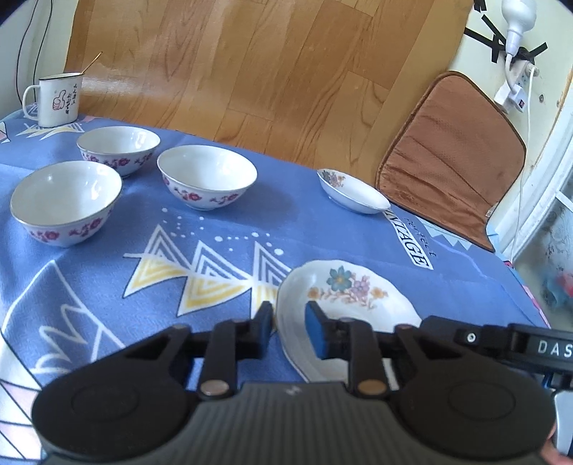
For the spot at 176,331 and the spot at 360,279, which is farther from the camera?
The spot at 360,279

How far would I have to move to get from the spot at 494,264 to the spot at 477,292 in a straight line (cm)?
Approximately 22.3 cm

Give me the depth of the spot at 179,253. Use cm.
Approximately 18.2 cm

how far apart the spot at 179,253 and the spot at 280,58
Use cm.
Approximately 38.6 cm

